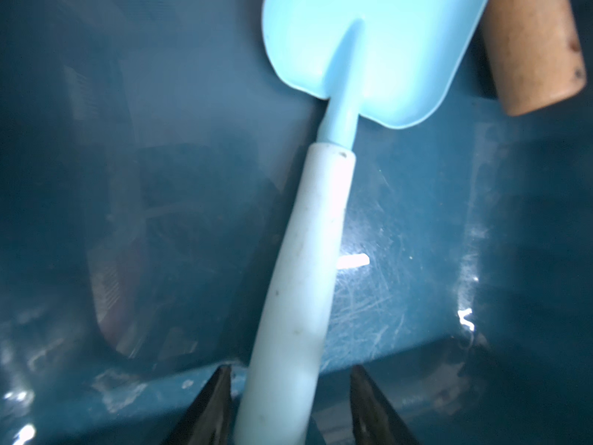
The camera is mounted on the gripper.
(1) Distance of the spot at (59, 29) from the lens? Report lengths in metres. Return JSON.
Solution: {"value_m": 0.071}
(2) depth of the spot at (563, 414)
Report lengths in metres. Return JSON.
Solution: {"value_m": 0.103}
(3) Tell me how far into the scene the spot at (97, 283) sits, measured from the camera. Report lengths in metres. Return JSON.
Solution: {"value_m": 0.090}
